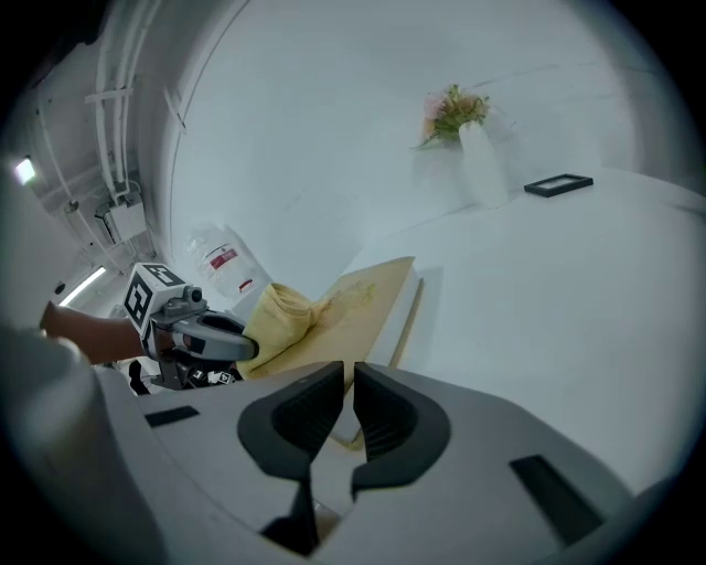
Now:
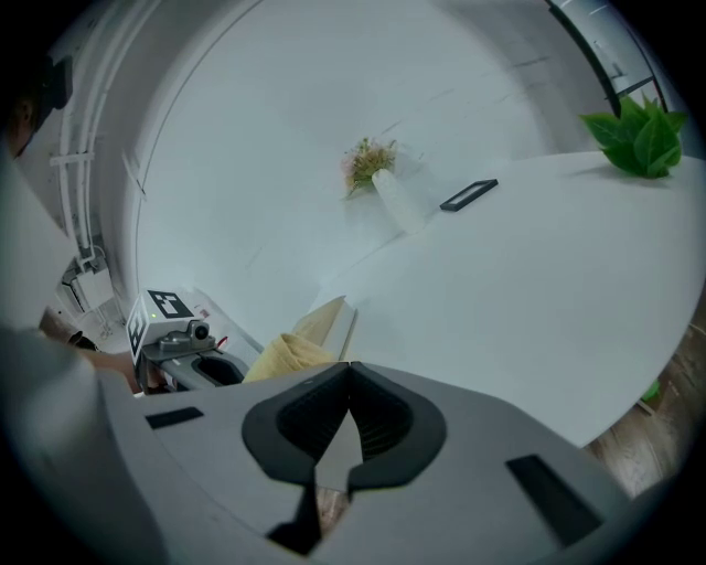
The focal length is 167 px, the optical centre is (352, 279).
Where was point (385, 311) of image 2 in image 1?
[470, 289]
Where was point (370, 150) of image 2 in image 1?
[462, 97]
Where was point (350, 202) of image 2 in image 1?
[422, 153]
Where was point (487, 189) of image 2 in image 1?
[581, 185]
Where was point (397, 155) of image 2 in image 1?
[488, 114]
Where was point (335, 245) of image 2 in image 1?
[392, 201]
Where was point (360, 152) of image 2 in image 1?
[450, 96]
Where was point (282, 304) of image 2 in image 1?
[316, 255]
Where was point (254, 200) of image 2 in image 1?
[306, 134]
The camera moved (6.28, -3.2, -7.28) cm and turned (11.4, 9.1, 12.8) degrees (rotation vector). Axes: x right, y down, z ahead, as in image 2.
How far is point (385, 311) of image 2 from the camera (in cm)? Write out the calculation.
In image 1: (470, 289)
Lens distortion: too large to triangulate
Estimated depth ≈ 27.1 cm
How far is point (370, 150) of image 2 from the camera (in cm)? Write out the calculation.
In image 1: (462, 97)
Lens distortion: too large to triangulate
Estimated depth ≈ 38.8 cm
